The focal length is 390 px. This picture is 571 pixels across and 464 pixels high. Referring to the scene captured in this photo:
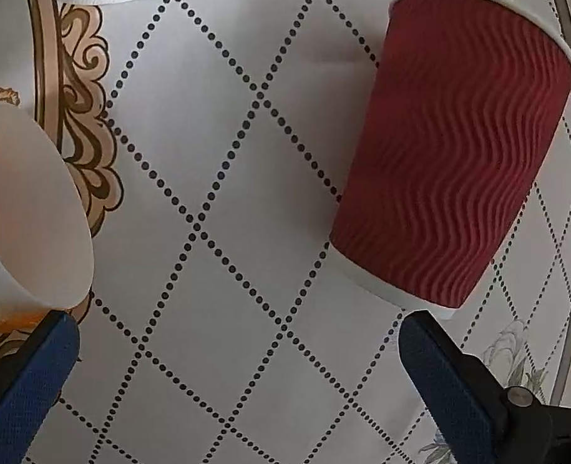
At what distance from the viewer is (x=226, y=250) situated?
172 mm

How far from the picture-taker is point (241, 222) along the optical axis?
0.172 meters

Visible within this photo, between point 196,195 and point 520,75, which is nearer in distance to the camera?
point 520,75

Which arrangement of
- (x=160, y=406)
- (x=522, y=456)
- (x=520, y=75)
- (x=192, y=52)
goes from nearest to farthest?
(x=522, y=456) < (x=520, y=75) < (x=192, y=52) < (x=160, y=406)

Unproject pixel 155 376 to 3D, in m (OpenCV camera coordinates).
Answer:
(-0.063, 0.073, 0.174)

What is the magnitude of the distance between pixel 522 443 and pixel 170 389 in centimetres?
16.4

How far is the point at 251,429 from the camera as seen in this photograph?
19.3 centimetres

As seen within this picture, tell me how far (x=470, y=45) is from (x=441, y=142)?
0.115 feet

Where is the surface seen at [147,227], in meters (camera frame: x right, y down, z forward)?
(-0.060, -0.001, 0.161)

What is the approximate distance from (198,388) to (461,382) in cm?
13.9

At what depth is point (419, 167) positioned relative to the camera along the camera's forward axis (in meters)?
0.123

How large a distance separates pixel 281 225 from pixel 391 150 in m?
0.066

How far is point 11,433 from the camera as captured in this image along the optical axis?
0.059 metres

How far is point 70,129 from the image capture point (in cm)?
14.5

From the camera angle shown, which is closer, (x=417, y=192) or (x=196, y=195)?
(x=417, y=192)

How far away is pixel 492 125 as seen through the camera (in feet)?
0.364

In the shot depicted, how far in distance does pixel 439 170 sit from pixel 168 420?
175mm

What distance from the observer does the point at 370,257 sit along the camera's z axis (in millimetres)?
135

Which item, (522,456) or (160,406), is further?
(160,406)

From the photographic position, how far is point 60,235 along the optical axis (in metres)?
0.128

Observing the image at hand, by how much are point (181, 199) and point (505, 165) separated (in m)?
0.131

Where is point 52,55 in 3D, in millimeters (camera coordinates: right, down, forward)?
(-104, -79, 136)

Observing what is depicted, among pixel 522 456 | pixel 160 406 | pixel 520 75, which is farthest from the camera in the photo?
pixel 160 406
